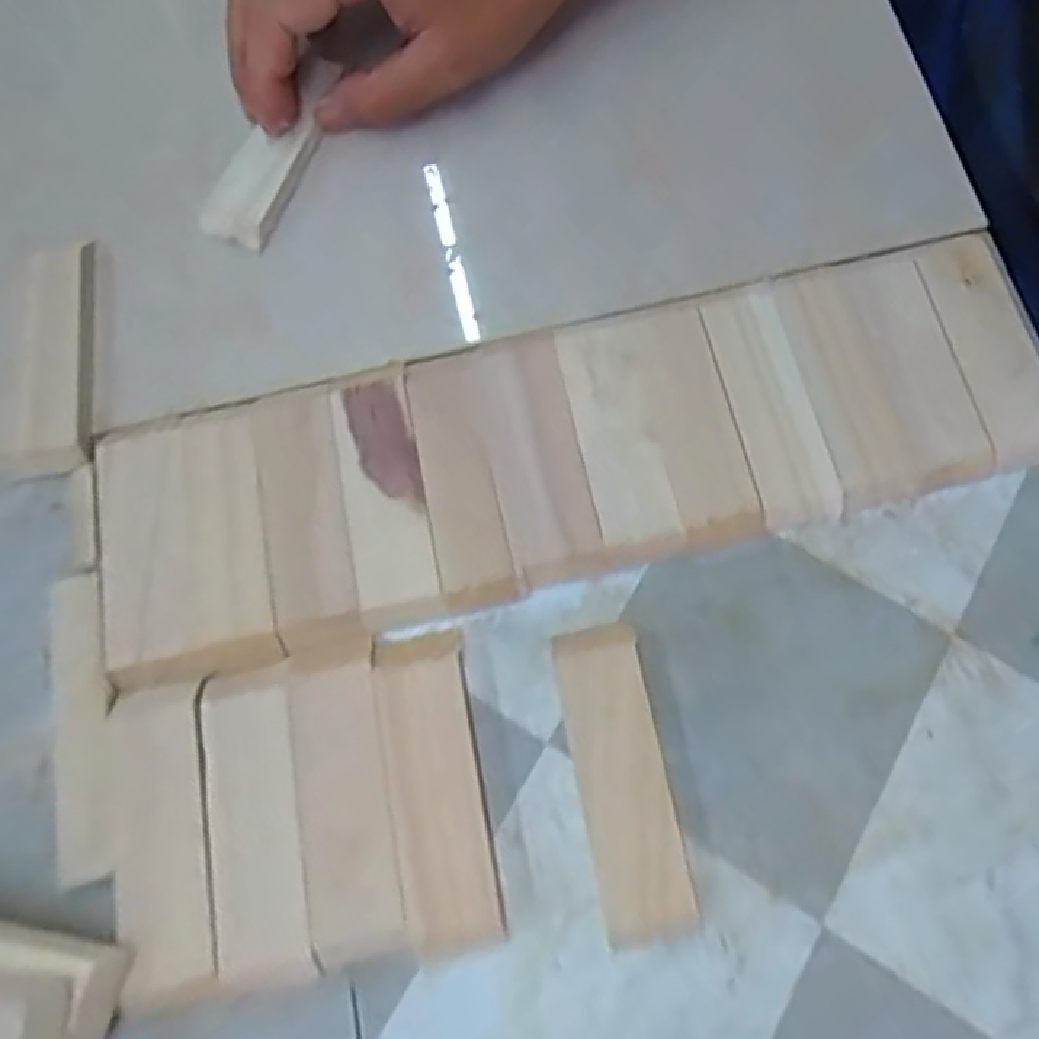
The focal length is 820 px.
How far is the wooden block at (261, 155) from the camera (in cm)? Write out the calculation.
Edge pixels: (322, 59), (223, 241)
Real span ~ 8.8 cm
Span in pixels = sqrt((322 - 223)**2 + (241 - 59)**2) = 207 px
Distance from the camera = focal length * real span / span in pixels = 820 * 8.8 / 207 = 34.9 cm
